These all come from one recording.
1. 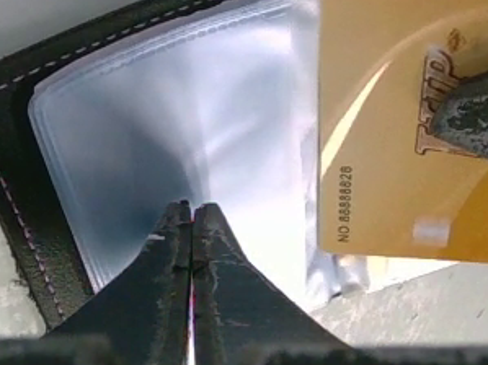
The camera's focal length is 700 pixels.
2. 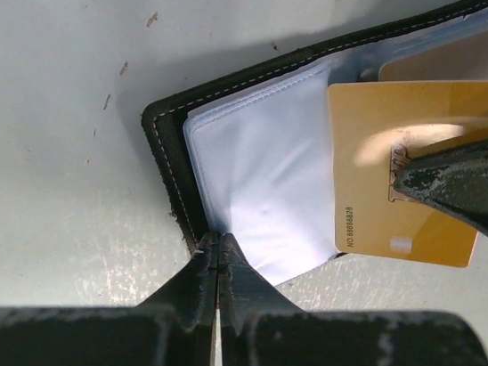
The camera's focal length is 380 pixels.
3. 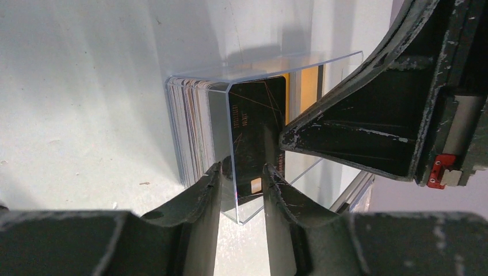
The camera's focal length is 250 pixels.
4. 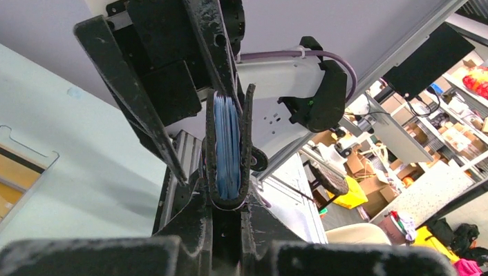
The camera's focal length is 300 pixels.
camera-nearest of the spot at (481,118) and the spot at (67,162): the spot at (67,162)
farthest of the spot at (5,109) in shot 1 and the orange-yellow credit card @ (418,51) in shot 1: the orange-yellow credit card @ (418,51) in shot 1
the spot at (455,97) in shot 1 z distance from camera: 15 centimetres
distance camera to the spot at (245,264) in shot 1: 11 centimetres
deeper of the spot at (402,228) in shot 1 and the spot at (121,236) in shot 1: the spot at (402,228) in shot 1
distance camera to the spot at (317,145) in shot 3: 16 centimetres
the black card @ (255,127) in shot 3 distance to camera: 16 centimetres
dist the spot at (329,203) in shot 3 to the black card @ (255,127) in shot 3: 38 centimetres
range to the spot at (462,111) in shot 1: 15 centimetres
